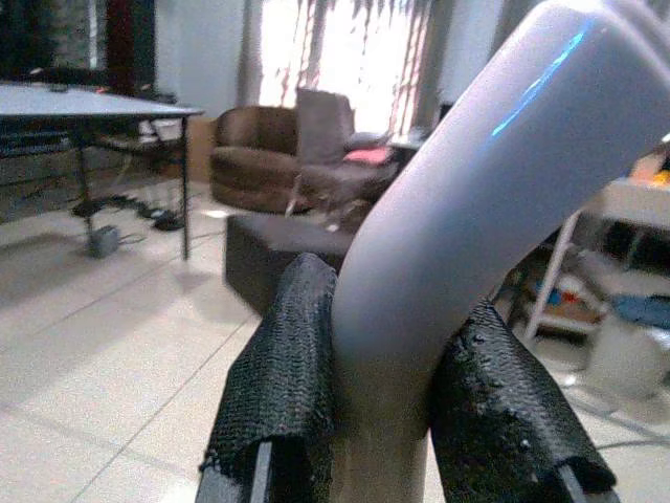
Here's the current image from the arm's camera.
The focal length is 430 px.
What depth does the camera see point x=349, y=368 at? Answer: approx. 7.0 cm
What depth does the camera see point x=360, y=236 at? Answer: approx. 7.1 cm
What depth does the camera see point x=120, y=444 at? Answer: approx. 90.9 cm
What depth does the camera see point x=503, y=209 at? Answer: approx. 6.0 cm
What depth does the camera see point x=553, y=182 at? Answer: approx. 6.1 cm
